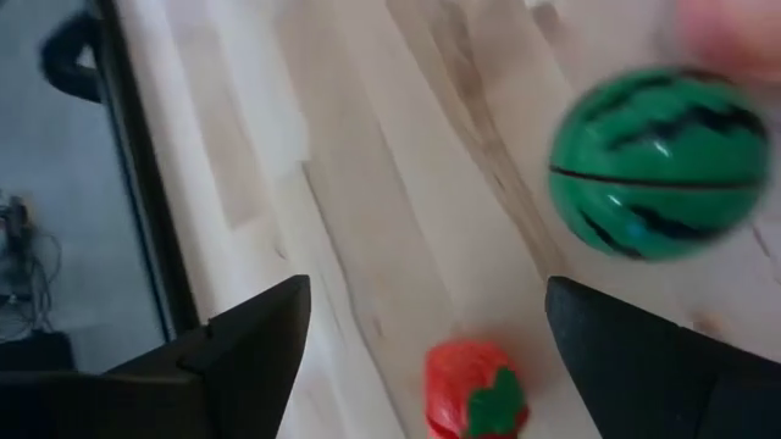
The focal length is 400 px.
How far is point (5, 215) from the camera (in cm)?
213.0
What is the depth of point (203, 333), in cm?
7.0
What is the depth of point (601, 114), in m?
0.122
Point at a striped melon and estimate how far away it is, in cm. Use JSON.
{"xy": [659, 161], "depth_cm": 11.0}
